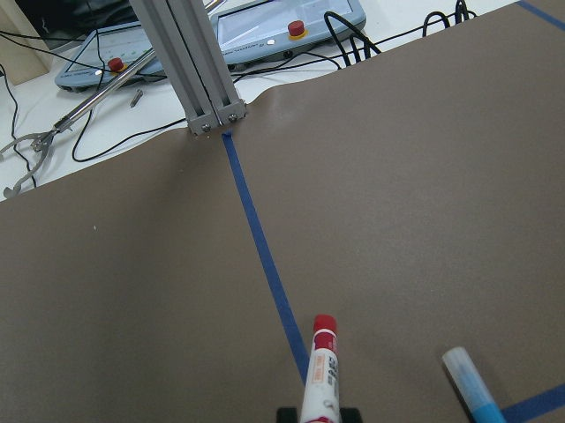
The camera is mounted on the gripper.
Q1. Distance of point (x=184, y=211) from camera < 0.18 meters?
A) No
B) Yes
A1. A) No

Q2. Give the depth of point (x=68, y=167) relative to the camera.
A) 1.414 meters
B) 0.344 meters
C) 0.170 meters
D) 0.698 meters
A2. D) 0.698 meters

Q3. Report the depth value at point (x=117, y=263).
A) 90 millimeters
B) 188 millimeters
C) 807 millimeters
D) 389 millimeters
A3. D) 389 millimeters

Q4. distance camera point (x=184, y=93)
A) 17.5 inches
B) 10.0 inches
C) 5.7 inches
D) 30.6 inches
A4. A) 17.5 inches

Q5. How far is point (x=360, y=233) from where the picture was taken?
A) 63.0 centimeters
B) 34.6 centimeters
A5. B) 34.6 centimeters

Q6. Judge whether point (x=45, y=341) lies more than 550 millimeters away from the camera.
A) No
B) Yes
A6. A) No

